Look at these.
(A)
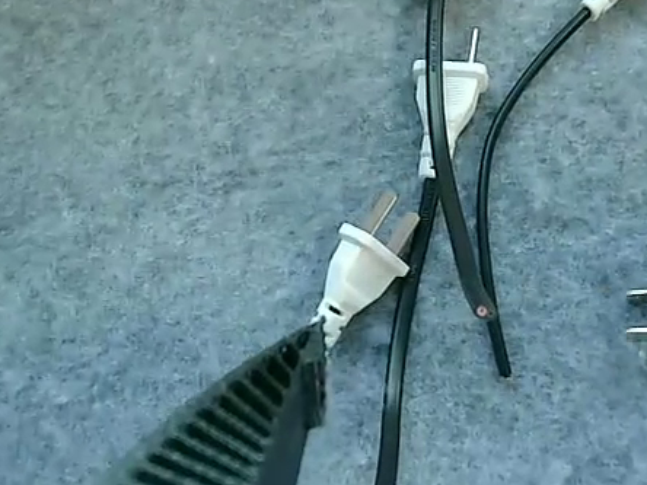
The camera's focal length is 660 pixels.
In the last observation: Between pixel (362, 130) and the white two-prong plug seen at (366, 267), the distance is 6.6cm.
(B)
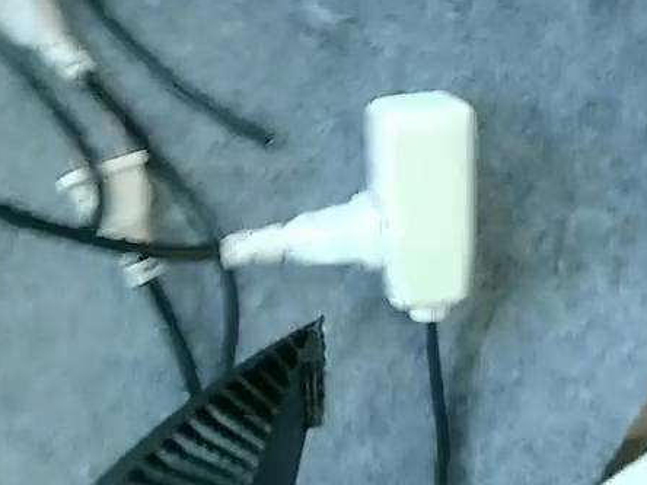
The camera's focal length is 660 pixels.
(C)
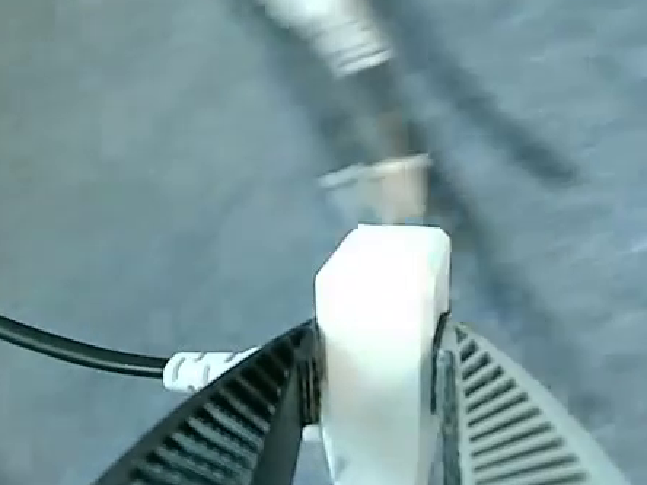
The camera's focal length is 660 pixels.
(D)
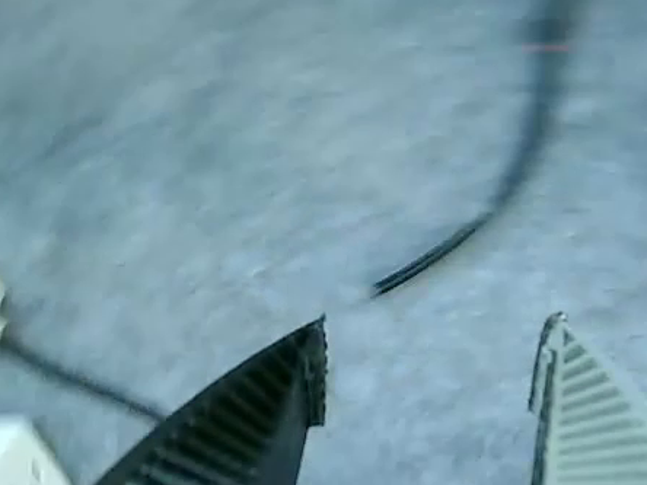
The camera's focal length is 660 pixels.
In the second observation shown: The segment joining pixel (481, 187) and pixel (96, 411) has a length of 16.5cm.
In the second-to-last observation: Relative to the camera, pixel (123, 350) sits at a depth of 27.6cm.
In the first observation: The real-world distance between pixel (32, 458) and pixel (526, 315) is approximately 17.3cm.
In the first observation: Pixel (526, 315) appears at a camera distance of 20.9cm.
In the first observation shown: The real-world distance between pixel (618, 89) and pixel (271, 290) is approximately 14.4cm.
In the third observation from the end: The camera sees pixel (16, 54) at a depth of 23.7cm.
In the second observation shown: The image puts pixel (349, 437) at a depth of 20.8cm.
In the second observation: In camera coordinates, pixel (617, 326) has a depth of 17.1cm.
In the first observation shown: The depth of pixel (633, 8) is 24.5cm.
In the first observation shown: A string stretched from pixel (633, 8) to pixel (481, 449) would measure 17.3cm.
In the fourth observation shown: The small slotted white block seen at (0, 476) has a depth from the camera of 24.4cm.
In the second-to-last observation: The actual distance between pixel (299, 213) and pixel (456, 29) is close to 7.9cm.
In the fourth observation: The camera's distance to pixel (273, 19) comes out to 18.8cm.
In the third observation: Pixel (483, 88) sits 19.5cm from the camera.
